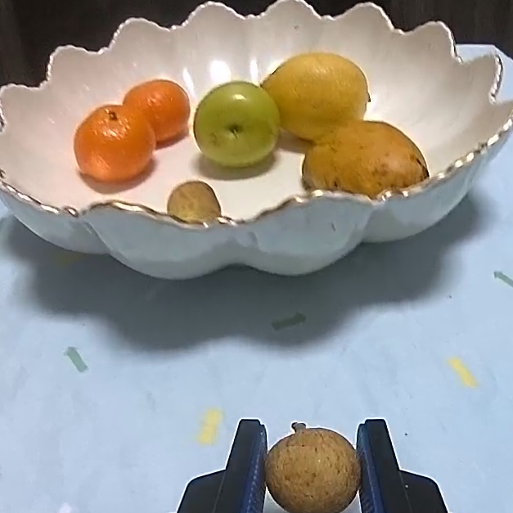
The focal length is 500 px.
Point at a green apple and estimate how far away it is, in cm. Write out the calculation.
Position in the image: (237, 124)
Opposite edges: (192, 125), (280, 125)
Size in pixels = 280 - 192 = 88 px
Physical size ~ 4.7 cm
Distance = focal length * physical size / size in pixels = 500 * 4.7 / 88 = 26.7 cm
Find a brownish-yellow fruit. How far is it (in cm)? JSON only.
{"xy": [364, 159], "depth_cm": 21.2}
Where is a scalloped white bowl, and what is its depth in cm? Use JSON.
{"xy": [252, 243], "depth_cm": 16.6}
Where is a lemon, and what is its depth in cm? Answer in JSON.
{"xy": [317, 96], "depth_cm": 25.9}
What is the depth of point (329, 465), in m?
0.105
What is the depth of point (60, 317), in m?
0.205
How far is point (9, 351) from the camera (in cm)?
19.0
